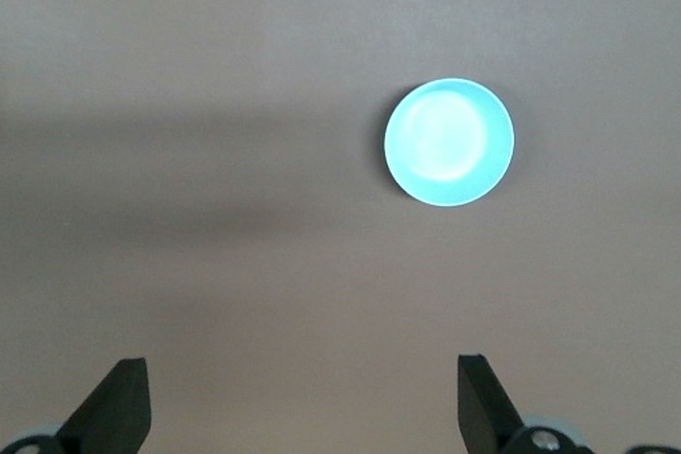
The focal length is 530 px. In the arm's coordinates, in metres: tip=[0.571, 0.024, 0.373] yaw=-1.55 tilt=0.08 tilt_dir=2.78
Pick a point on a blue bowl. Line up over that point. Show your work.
Blue bowl: pixel (448, 141)
Going straight down, the gripper lands at: (335, 162)
Error right in the picture ≈ 0.109 m
Error up in the picture ≈ 0.021 m
Picture right, in the arm's axes = (cos(yaw), sin(yaw)) = (cos(-1.55), sin(-1.55)) = (0.021, -1.000)
Picture up, in the arm's axes = (-sin(yaw), cos(yaw)) = (1.000, 0.021)
Move = error right × picture right + error up × picture up = 0.109 × (0.021, -1.000) + 0.021 × (1.000, 0.021) = (0.023, -0.109) m
Goal = tip + move = (0.571, 0.024) + (0.023, -0.109) = (0.594, -0.085) m
Length of the move = √(0.023² + (-0.109)²) = 0.111 m
Already lined up (within 0.02 m)? 0.111 ≥ 0.02, so no
